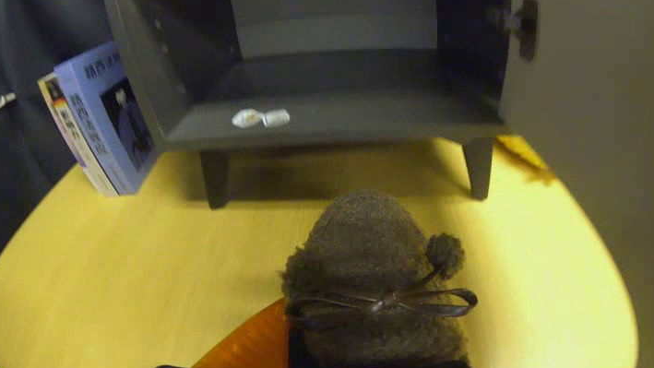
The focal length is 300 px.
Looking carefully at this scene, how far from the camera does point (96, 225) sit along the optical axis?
1.204ft

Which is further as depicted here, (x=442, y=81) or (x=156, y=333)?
(x=442, y=81)

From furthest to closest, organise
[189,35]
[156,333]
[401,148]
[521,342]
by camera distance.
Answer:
[401,148]
[189,35]
[156,333]
[521,342]

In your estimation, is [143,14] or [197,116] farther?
[197,116]

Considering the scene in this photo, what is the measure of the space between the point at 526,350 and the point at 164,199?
1.617ft

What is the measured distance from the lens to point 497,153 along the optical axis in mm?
386

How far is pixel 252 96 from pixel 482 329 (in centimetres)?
36.9

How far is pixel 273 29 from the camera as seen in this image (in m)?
0.435

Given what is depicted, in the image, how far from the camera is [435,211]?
1.081 ft

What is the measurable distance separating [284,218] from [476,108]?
25.3cm

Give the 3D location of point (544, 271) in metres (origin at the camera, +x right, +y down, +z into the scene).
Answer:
(0.226, 0.106, 0.241)

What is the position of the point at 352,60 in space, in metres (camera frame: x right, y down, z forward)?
(0.040, -0.207, 0.408)

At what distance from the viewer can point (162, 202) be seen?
0.396m

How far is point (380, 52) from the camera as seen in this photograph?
1.418 ft

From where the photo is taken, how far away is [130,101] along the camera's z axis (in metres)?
0.397

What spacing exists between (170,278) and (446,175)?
0.366 metres

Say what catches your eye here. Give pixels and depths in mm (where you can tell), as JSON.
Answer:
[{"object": "cabinet", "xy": [314, 49], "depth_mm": 460}, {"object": "fuzzy shoe", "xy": [371, 270]}, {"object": "door", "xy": [618, 104]}, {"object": "bottom shelf", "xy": [341, 118], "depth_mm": 273}, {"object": "floor", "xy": [101, 289], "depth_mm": 275}]

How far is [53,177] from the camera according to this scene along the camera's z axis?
0.655 meters
